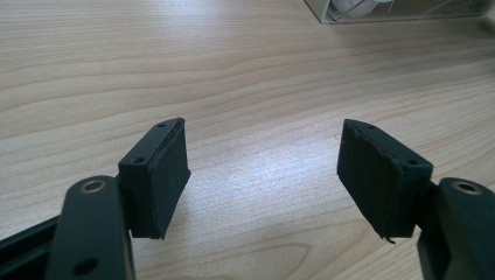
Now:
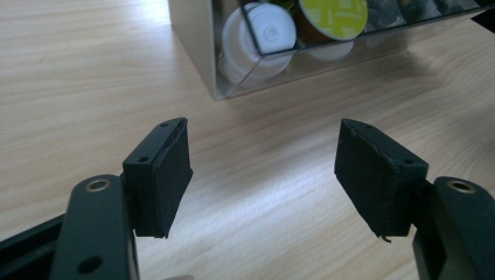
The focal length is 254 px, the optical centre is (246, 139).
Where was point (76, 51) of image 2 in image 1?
out of view
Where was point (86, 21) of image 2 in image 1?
out of view
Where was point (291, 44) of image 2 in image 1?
out of view
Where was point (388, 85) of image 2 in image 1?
[472, 41]
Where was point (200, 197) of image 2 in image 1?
[321, 95]
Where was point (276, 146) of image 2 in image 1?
[380, 69]
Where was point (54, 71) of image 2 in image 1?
out of view
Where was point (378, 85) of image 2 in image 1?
[463, 40]
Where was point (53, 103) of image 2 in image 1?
out of view
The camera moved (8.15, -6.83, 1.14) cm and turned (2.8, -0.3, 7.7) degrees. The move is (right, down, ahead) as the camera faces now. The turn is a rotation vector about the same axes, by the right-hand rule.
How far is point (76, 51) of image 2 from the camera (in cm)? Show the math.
Same point in image 1: out of view, so can't triangulate
Depth by eye ≈ 23.3 cm
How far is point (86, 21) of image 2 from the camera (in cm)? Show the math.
Same point in image 1: out of view, so can't triangulate
Depth by eye ≈ 26.0 cm
